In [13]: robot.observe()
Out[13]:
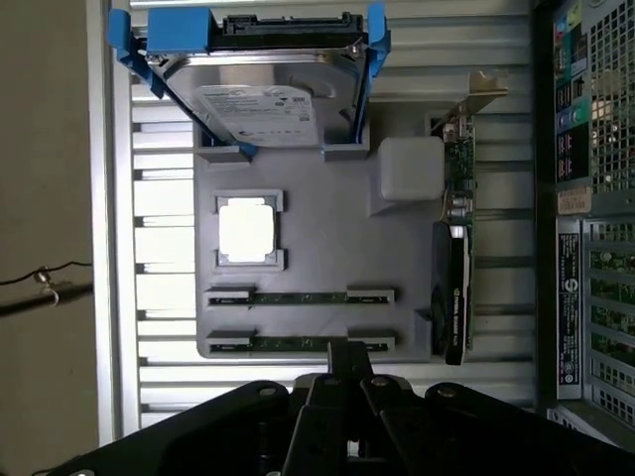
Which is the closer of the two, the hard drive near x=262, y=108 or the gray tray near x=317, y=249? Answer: the hard drive
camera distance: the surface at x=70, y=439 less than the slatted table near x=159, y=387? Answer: no
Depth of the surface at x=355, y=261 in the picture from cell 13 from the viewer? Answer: 12.4 inches
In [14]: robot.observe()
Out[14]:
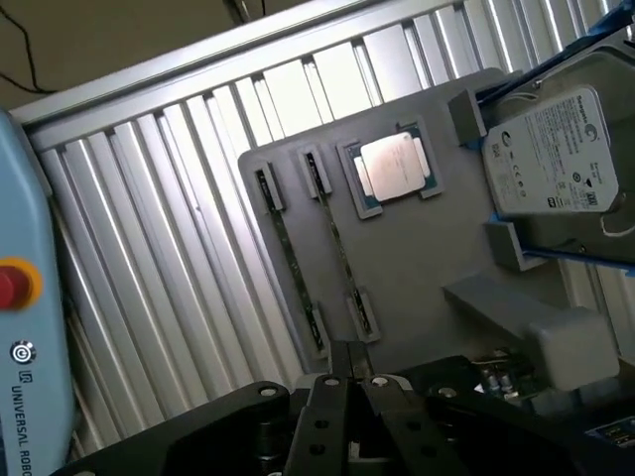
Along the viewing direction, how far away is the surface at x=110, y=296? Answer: 12.0 inches
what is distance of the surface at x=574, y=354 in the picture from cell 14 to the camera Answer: 6.3 inches
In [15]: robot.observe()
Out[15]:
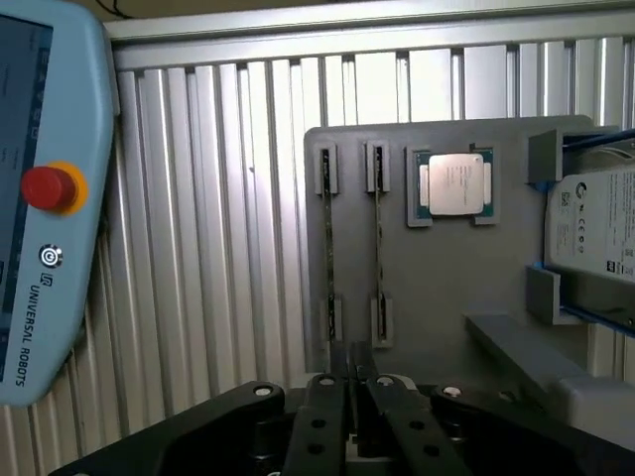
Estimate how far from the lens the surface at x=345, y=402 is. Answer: 4.1 inches
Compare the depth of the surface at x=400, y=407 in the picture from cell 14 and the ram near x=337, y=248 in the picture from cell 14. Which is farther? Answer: the ram near x=337, y=248 in the picture from cell 14
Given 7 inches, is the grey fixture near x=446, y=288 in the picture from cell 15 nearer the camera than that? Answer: no
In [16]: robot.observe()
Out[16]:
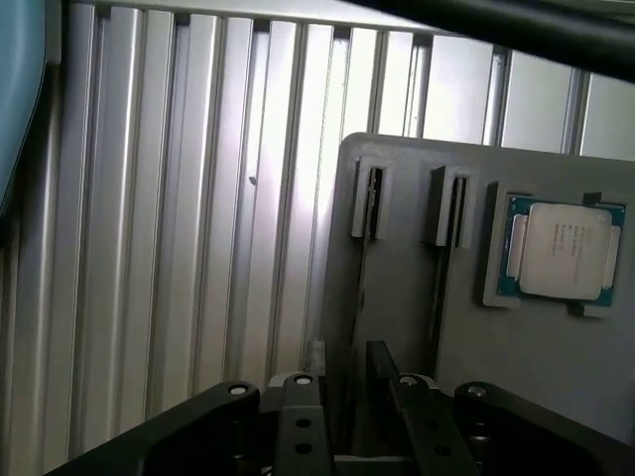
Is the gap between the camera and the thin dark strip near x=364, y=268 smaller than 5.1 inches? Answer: no
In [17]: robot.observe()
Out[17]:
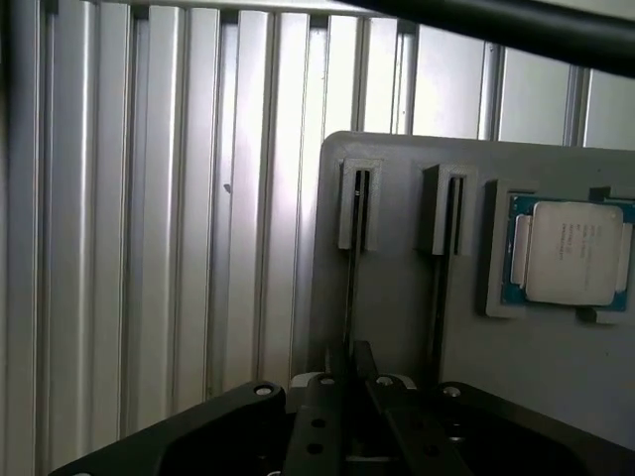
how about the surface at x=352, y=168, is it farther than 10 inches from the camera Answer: no
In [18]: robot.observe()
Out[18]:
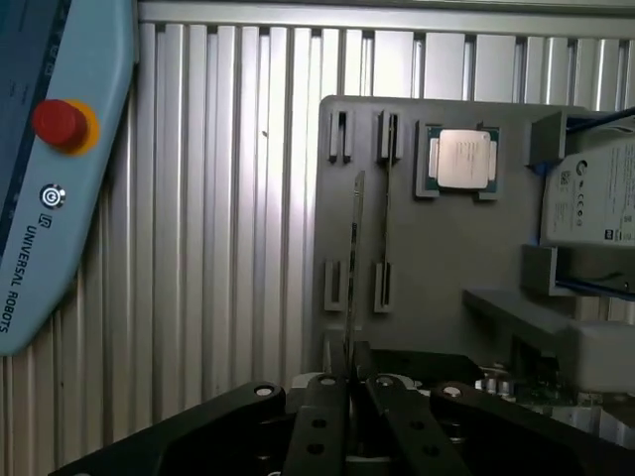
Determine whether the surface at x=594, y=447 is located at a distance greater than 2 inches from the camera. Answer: yes
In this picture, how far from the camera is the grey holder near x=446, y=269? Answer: 11.9 inches
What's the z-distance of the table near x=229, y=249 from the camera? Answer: 12.1 inches
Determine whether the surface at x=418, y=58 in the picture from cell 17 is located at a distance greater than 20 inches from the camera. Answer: no
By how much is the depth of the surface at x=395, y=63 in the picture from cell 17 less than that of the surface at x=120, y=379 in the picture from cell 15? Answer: 5.9 inches
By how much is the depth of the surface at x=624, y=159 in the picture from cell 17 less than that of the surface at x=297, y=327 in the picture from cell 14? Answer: 5.3 inches
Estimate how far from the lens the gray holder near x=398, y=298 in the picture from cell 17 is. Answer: 6.8 inches
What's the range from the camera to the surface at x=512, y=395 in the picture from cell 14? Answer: 8.9 inches
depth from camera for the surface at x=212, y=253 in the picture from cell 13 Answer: 12.3 inches
